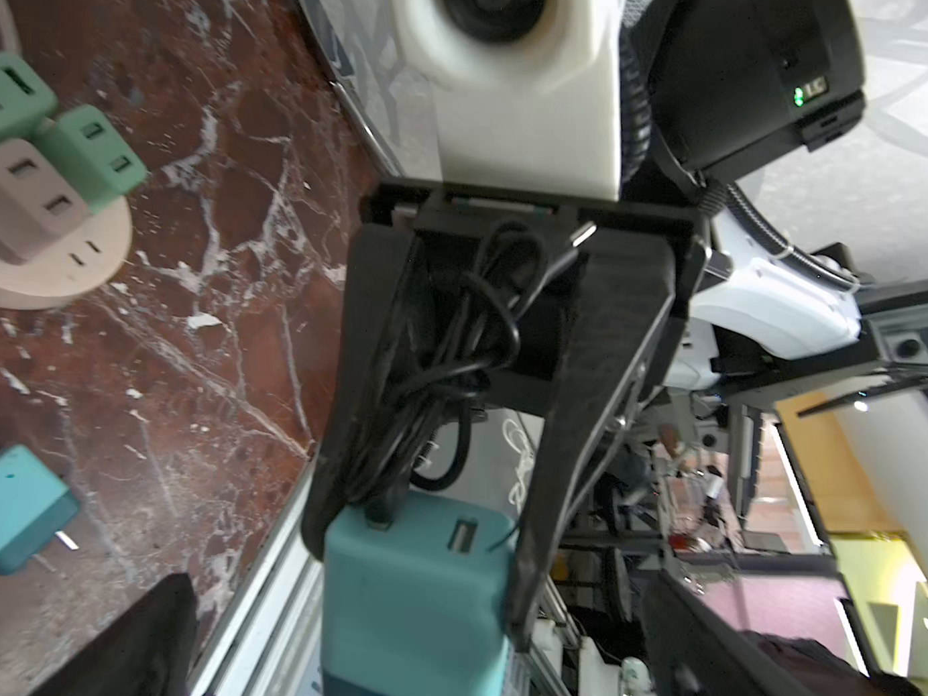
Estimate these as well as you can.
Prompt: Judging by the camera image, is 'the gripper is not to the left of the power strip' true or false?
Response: true

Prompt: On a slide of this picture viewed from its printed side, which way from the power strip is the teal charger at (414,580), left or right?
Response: right

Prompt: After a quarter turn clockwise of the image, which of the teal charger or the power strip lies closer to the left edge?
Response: the teal charger

